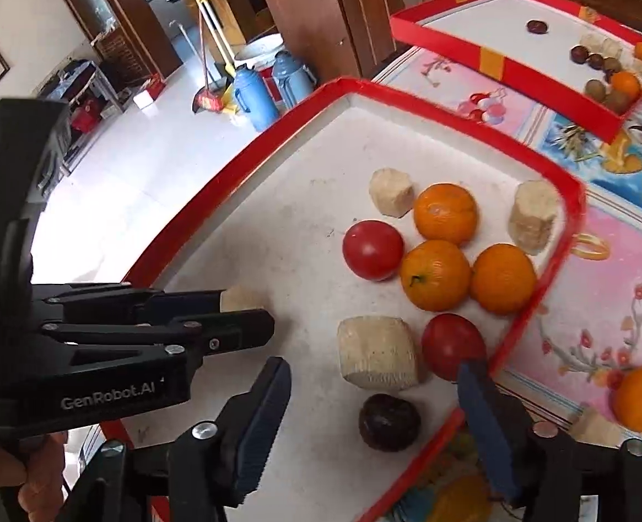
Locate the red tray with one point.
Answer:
(548, 175)

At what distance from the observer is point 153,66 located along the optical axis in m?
2.738

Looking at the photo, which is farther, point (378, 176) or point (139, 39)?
point (139, 39)

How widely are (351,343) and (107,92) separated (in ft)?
12.646

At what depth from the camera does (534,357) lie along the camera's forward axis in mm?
146

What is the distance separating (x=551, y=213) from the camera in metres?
0.142

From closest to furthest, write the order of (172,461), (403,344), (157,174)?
(172,461)
(403,344)
(157,174)

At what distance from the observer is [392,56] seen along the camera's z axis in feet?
1.025

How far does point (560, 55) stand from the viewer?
0.245 meters

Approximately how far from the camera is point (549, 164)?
0.534 feet

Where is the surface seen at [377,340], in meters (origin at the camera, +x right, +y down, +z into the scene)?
(0.024, 0.034, 0.142)

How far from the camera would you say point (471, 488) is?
0.410 feet

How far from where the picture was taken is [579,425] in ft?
0.354

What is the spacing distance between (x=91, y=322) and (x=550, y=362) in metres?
0.241

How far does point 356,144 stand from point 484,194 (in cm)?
10.2

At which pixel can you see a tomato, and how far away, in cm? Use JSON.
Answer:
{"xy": [452, 346], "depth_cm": 13.8}

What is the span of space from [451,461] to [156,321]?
6.60 inches

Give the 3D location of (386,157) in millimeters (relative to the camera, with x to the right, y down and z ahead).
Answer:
(45, -74, 229)

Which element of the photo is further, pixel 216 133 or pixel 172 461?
pixel 216 133
